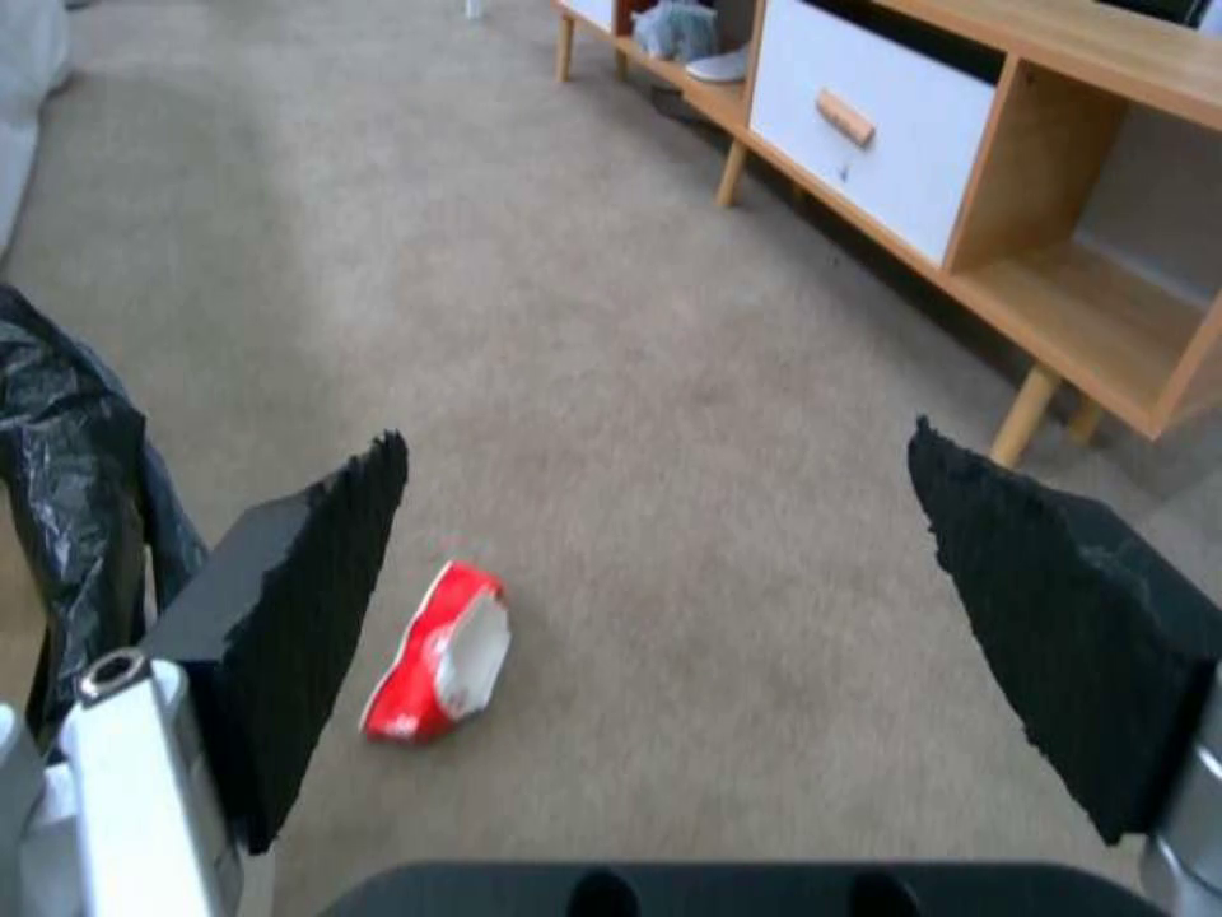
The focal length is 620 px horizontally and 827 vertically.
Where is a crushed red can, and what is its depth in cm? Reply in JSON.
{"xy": [439, 683], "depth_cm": 56.3}
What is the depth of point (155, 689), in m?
0.066
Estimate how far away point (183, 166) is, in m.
1.307
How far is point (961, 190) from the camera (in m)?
0.845
